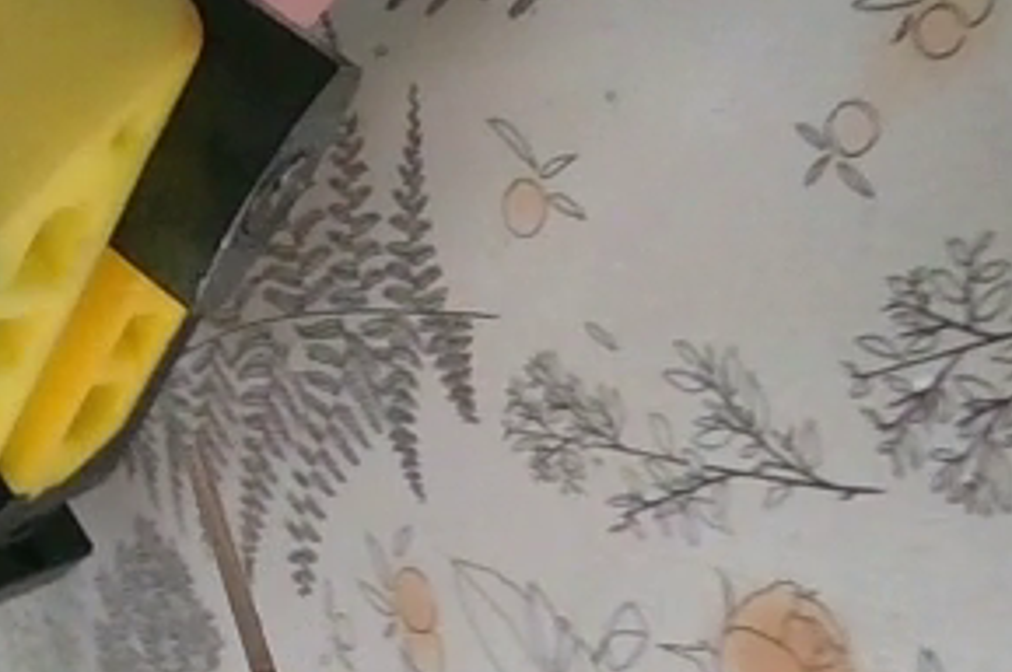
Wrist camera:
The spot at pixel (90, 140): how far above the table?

about 6.5cm

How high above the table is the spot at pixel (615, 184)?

about 0.0cm

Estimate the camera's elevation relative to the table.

about 11.4cm

